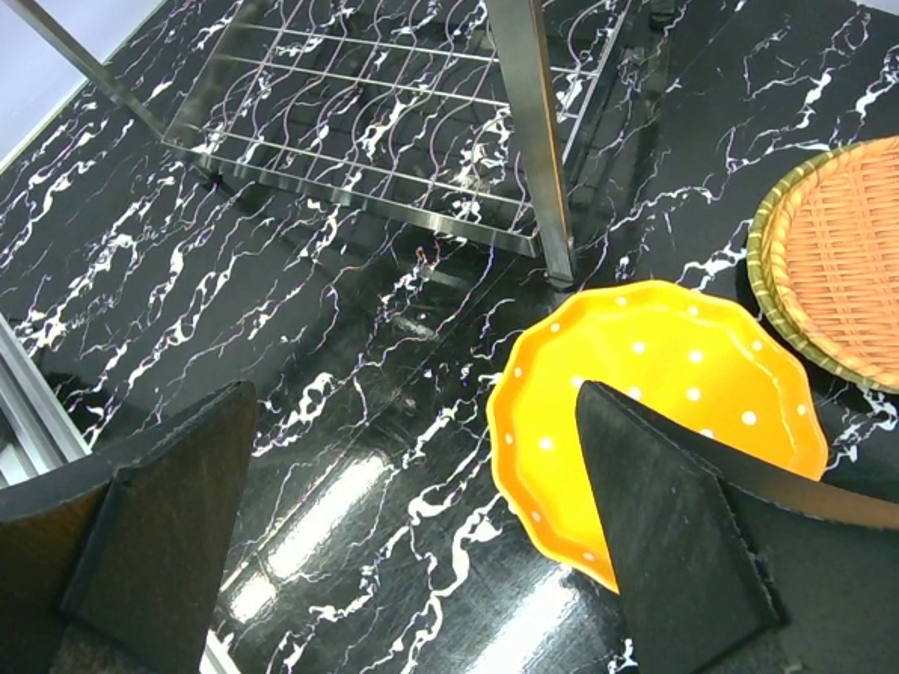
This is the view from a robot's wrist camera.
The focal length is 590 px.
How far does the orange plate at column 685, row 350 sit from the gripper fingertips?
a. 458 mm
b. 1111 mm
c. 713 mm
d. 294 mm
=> d. 294 mm
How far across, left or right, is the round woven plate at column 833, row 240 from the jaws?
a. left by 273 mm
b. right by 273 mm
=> b. right by 273 mm
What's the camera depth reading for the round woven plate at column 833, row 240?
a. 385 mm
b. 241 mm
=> a. 385 mm
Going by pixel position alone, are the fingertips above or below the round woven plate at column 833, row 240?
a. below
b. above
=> a. below
